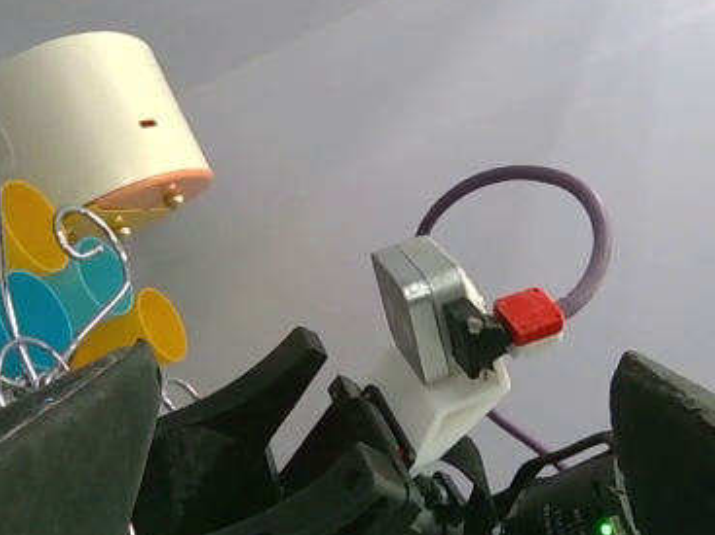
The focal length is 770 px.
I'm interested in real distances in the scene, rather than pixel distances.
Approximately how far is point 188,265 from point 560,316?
898 mm

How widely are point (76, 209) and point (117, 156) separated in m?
0.065

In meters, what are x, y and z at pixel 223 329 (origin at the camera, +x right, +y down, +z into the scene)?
(-0.182, 0.085, 1.046)

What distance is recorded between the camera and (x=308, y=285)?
1.019 meters

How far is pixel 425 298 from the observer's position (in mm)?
251

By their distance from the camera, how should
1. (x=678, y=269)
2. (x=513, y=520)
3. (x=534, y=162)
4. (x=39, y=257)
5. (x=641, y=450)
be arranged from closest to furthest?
(x=641, y=450) < (x=513, y=520) < (x=39, y=257) < (x=678, y=269) < (x=534, y=162)

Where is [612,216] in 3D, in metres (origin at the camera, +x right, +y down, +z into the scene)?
(0.304, -0.060, 0.897)

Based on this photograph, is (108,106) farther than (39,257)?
Yes

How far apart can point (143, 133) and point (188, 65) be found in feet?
1.218

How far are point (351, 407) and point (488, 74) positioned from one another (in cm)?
80.8

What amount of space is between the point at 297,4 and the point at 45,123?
1.451ft

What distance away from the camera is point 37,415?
110 millimetres

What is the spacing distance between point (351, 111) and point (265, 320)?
309 mm

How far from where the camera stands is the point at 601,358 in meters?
0.870

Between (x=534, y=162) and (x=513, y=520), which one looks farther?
(x=534, y=162)

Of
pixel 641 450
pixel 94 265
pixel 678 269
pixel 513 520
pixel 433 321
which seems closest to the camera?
pixel 641 450

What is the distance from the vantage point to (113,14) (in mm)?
986

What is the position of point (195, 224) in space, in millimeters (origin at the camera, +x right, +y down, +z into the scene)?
(-230, -61, 1101)

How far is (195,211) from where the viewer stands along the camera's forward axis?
3.633 ft

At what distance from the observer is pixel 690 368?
83.5 cm

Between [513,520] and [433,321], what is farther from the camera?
[513,520]

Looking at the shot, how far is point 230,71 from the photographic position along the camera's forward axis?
1148 mm

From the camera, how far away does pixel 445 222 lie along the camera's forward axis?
0.972 m
